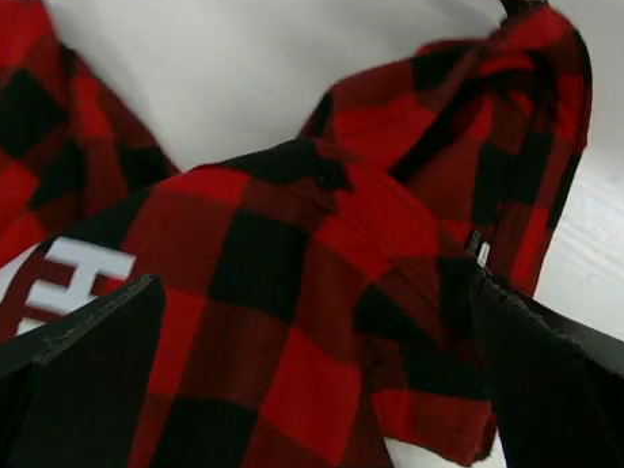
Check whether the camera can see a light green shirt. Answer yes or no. no
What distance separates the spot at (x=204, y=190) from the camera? 21.5 centimeters
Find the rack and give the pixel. not visible
